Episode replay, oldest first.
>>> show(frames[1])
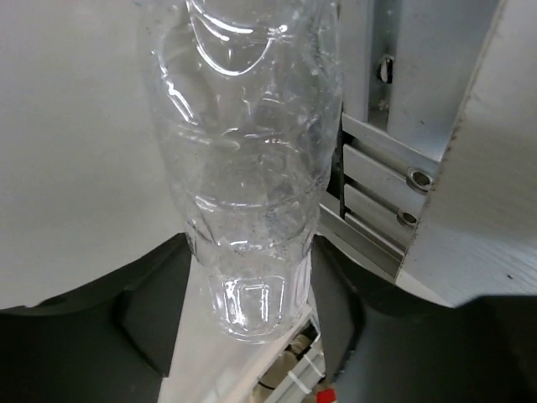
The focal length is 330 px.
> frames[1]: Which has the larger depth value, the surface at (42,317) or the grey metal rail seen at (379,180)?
the grey metal rail seen at (379,180)
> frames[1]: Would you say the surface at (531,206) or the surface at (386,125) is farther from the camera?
the surface at (386,125)
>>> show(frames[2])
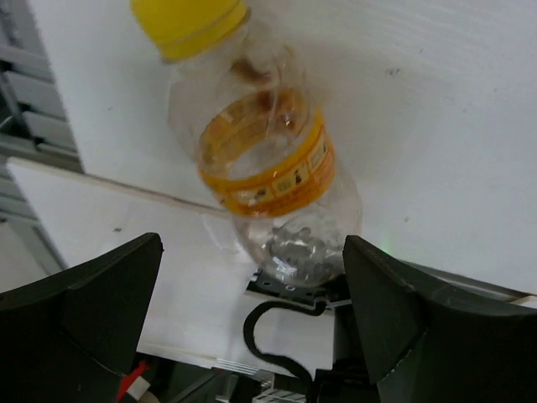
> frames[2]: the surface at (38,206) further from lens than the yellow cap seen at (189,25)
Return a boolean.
true
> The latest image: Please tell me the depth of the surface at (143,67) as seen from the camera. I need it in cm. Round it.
approximately 15 centimetres
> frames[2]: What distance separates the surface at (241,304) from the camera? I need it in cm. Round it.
approximately 37 centimetres
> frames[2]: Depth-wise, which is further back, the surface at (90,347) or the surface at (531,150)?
the surface at (531,150)
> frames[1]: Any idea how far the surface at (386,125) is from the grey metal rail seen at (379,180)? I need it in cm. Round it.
approximately 3 centimetres
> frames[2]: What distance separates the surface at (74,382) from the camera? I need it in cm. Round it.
approximately 9 centimetres
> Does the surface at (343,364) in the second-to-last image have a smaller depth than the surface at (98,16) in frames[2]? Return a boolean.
true
